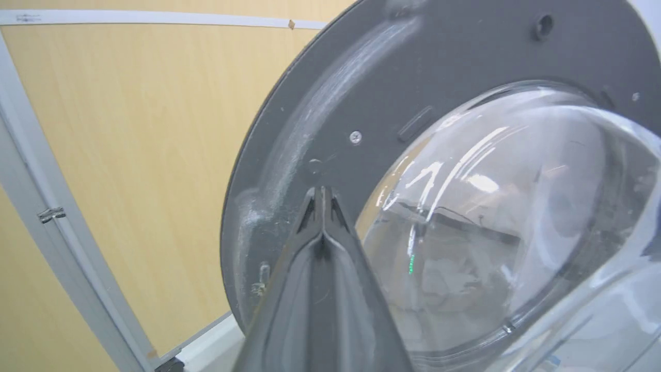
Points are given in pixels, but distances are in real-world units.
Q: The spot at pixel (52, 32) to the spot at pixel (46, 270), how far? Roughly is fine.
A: 15 inches
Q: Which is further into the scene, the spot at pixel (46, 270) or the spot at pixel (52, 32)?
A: the spot at pixel (46, 270)
